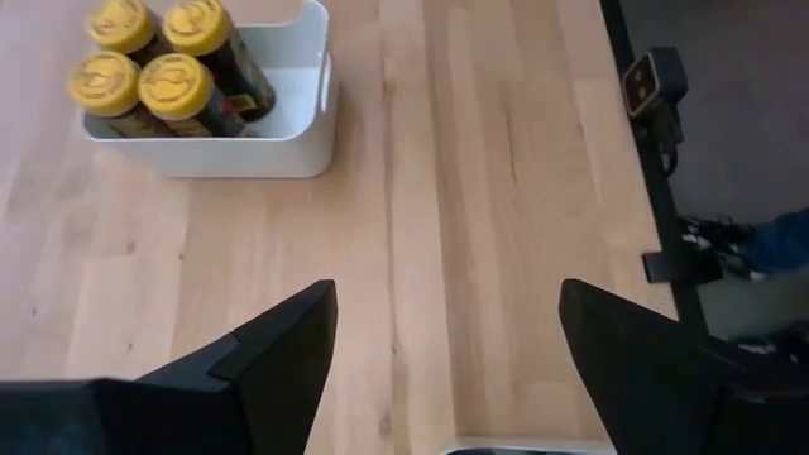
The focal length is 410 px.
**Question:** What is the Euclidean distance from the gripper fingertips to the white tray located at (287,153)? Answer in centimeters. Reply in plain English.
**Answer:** Measured at the fingertips, my distance to the white tray located at (287,153) is 25.8 cm.

